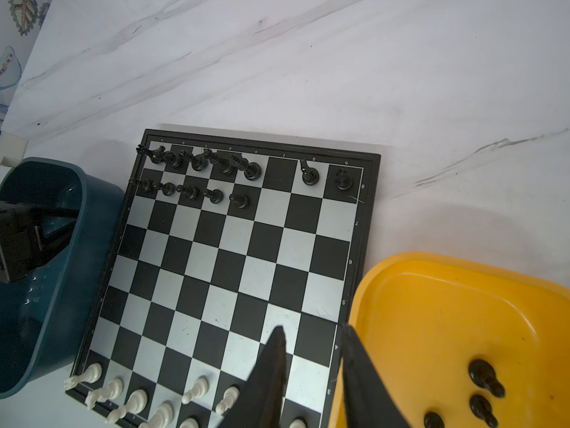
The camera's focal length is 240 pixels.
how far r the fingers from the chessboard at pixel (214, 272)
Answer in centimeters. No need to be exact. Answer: 20
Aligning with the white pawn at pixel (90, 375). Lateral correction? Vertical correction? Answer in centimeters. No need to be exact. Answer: 25 to the left; 20 down
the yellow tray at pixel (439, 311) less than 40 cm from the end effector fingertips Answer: yes
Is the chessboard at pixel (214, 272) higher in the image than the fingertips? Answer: yes
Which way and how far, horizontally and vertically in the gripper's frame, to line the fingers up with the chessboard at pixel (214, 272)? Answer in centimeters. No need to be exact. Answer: 10 to the left; 10 down
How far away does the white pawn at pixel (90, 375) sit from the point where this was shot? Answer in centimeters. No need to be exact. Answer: 27
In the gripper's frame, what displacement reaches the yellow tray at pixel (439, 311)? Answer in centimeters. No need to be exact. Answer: 12 to the right; 9 down; 9 forward
